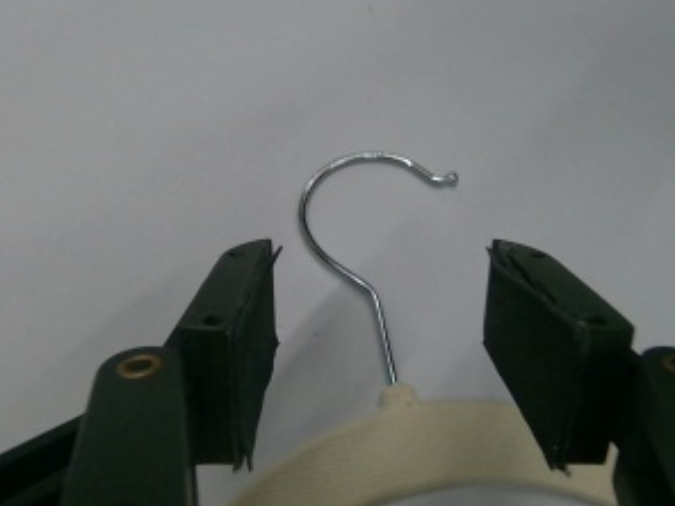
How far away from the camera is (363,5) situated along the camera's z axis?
21.0 centimetres

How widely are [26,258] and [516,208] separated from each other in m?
0.149

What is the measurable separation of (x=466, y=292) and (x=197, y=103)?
4.47 inches

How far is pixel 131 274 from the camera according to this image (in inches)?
5.51

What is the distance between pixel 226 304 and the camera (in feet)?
0.252

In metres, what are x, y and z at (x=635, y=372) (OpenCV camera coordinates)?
(0.041, 0.017, 0.069)

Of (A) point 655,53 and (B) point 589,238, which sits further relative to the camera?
(A) point 655,53

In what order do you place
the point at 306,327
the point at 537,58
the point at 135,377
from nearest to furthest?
1. the point at 135,377
2. the point at 306,327
3. the point at 537,58

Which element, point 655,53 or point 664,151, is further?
point 655,53

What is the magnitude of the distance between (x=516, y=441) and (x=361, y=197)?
0.082 metres

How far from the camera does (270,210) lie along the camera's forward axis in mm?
154

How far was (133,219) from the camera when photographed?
0.489ft

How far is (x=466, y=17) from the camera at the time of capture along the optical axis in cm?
20.9

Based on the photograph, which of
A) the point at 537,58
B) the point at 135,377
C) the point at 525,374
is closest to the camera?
the point at 135,377

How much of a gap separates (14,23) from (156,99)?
7.5 centimetres

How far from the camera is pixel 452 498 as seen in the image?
0.115 metres

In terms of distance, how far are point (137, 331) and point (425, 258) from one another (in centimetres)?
8.3

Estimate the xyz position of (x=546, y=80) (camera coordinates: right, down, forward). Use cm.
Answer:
(8.0, -6.6, 19.1)

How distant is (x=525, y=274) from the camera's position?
0.086 meters

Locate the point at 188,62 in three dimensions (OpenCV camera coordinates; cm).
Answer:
(-5.7, -7.2, 18.6)

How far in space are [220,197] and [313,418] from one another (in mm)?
74

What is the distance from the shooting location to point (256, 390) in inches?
3.23

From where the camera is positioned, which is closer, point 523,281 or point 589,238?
point 523,281
